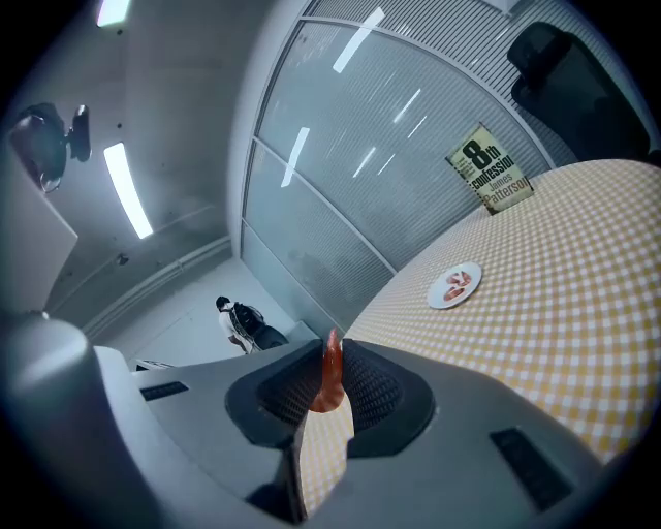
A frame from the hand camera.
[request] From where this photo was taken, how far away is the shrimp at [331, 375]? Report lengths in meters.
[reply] 0.10
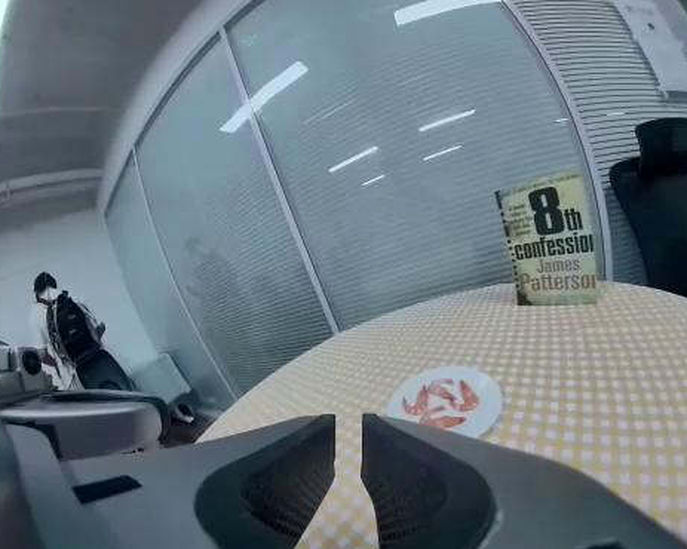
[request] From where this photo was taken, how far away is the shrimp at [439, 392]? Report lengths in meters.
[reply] 0.27
